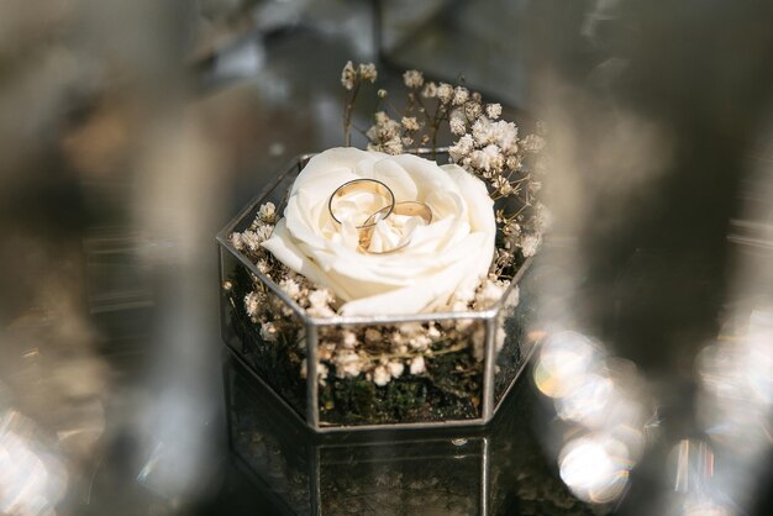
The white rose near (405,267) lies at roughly 47 centimetres from the camera.
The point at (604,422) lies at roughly 50 centimetres from the camera.
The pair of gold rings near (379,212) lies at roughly 50 centimetres from the camera.
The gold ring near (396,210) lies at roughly 50 centimetres from the camera.
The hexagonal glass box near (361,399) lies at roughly 48 centimetres from the camera.
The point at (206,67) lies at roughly 64 centimetres from the camera.
